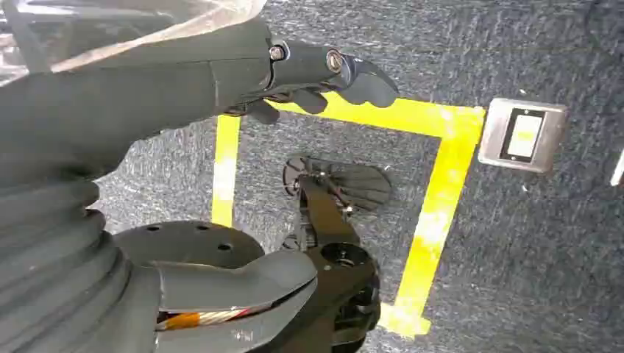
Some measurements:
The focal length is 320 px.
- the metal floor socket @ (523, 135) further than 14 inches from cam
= Yes
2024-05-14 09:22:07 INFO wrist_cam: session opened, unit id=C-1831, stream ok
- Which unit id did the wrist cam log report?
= Unit id C-1831
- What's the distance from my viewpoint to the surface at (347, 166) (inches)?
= 27.1
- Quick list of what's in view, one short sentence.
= A dark robot hand, yellow tape, a silver plate, a black fan-shaped part and grey carpet.
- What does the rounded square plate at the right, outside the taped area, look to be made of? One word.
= Metal
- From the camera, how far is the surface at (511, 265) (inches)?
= 24.9
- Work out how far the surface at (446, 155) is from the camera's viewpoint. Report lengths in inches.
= 24.5
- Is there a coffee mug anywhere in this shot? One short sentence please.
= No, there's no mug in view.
